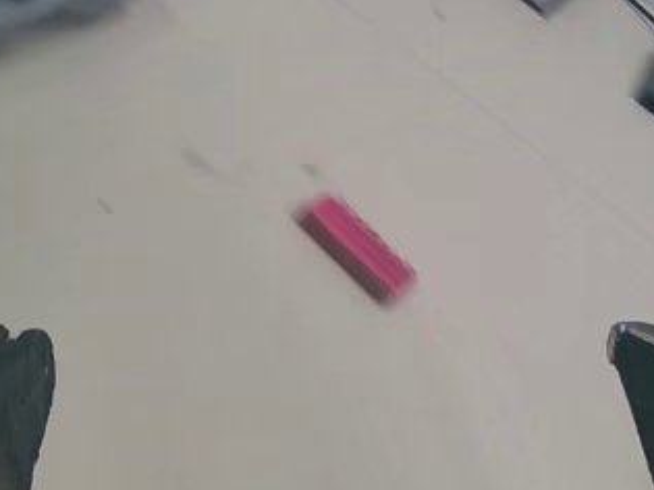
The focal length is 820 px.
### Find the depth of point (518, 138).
46.4 centimetres.

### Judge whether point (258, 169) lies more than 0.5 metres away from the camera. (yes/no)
no

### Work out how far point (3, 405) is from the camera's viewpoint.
Close to 8.4 centimetres.

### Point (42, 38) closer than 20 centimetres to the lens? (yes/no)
no

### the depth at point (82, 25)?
33.6 centimetres from the camera.

